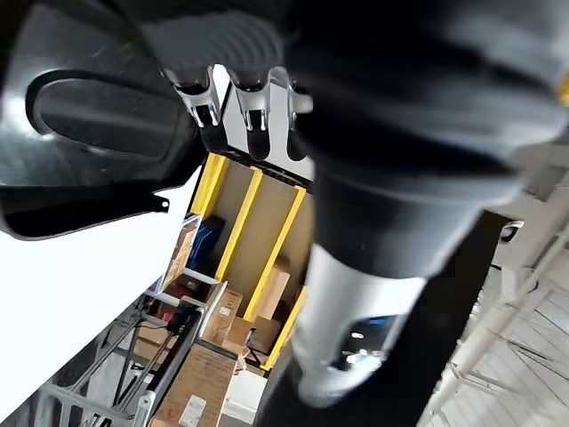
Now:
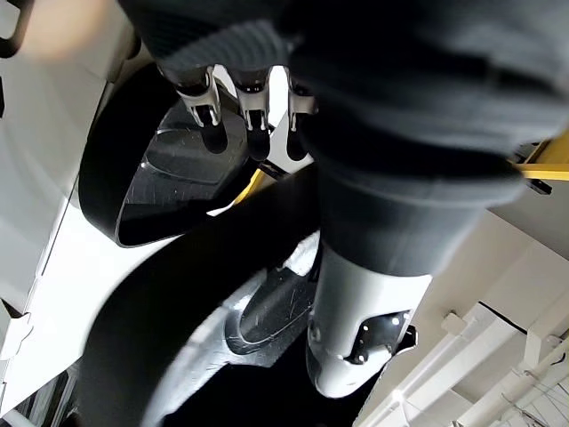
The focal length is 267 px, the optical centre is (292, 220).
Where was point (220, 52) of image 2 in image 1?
on the gripper
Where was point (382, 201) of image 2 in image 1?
on the gripper
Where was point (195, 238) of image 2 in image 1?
moved
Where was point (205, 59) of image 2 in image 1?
on the gripper
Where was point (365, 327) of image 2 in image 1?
moved
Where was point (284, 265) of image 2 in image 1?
moved
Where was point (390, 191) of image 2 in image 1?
on the gripper
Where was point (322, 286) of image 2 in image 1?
moved
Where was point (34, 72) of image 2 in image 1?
out of view
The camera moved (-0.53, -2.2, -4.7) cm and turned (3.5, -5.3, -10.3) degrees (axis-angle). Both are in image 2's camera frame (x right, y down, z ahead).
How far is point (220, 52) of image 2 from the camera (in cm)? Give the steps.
Match in image 1: it moves with the camera, so can't triangulate
Depth ≈ 7.0 cm
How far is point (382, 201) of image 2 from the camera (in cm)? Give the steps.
Match in image 1: it moves with the camera, so can't triangulate
Depth ≈ 6.1 cm
